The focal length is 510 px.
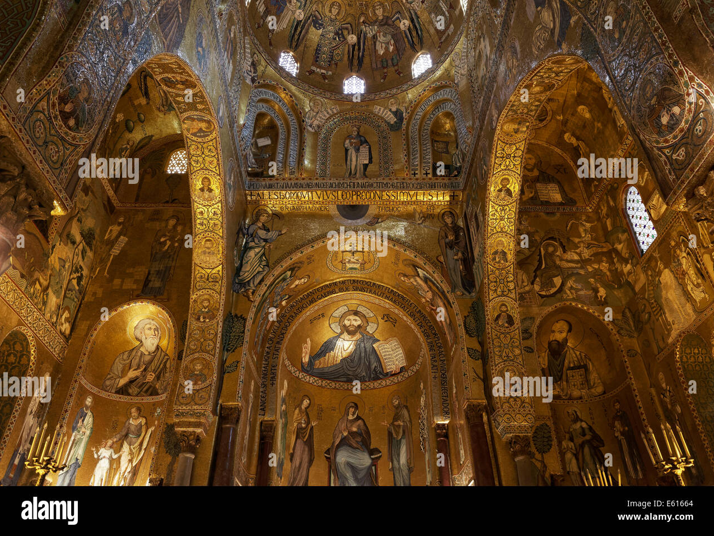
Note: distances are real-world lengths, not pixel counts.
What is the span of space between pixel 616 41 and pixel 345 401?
10503 mm

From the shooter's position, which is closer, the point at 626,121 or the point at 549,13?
the point at 626,121

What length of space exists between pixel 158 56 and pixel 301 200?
5.71 m

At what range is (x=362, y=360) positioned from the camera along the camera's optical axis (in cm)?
1402

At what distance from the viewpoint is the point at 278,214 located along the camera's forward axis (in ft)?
42.9

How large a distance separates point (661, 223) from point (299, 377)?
30.4ft

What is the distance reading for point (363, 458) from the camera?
12726 mm

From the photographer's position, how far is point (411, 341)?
13.8 meters

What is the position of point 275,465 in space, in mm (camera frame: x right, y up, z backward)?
(-1884, -4582, -11899)

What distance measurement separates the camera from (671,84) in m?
4.62

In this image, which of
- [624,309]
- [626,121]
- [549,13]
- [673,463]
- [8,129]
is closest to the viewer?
[8,129]

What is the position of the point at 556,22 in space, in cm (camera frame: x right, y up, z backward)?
(285, 349, -731)

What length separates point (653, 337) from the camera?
37.2 feet

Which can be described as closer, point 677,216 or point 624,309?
point 677,216

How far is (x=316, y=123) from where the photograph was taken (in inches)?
564

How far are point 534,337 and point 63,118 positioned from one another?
10.3 m

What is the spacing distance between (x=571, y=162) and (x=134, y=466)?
521 inches

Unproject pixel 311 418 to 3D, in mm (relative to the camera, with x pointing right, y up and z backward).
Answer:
(-1186, -3886, -13250)

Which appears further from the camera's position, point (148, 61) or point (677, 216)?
point (677, 216)

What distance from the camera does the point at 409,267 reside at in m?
12.7

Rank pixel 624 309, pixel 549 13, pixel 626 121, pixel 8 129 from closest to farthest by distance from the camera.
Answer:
pixel 8 129 < pixel 626 121 < pixel 549 13 < pixel 624 309

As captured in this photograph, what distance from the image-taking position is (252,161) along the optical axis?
44.0 feet

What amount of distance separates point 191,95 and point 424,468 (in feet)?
31.8
